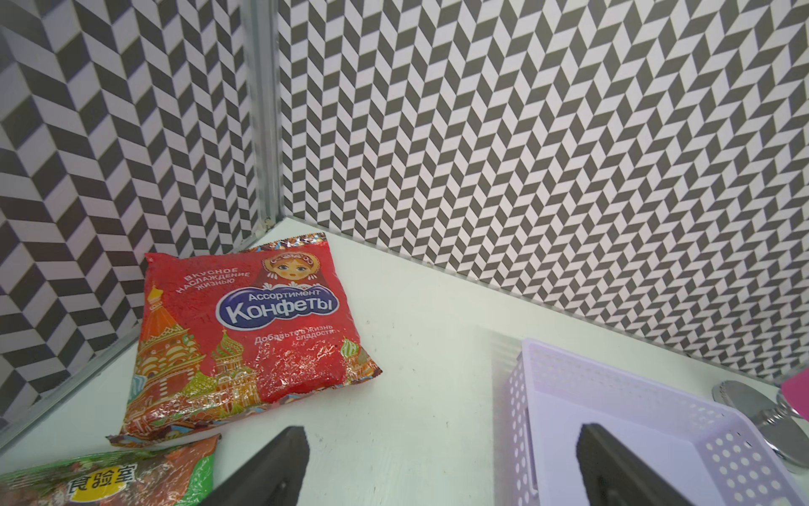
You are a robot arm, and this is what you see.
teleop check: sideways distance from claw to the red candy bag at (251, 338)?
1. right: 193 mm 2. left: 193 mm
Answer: 2. left: 193 mm
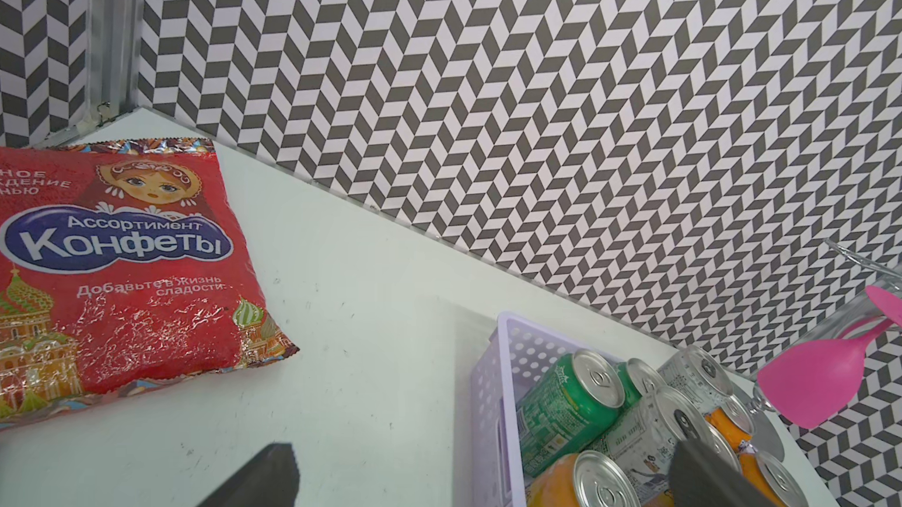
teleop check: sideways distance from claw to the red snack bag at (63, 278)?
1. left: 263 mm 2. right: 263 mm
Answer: 1. left: 263 mm
